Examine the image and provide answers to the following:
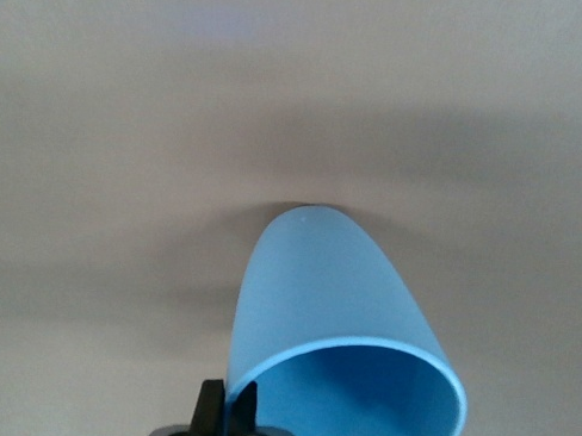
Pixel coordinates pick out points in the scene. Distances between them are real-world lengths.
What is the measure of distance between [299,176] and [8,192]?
139 millimetres

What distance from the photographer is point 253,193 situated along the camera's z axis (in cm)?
22.3

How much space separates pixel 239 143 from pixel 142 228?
64 mm

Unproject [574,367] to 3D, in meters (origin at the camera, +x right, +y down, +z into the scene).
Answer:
(0.170, 0.090, 0.282)

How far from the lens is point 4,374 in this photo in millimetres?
251

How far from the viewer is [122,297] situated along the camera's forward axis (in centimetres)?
23.8

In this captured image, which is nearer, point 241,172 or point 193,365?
point 241,172

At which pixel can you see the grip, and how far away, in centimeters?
(233, 425), 12.6 centimeters

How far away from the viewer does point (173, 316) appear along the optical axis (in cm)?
24.5

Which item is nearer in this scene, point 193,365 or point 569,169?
point 569,169

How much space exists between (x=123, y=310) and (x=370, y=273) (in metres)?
0.15

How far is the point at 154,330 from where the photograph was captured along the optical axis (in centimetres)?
24.8

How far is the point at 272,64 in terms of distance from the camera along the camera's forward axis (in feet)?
0.66

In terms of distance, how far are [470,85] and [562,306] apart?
140mm

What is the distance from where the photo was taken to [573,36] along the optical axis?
209 mm

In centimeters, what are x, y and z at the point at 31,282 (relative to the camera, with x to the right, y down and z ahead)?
(-13.5, 3.4, 23.0)

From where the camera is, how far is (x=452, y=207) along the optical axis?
0.771 ft

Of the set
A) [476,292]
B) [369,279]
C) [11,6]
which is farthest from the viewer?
[476,292]
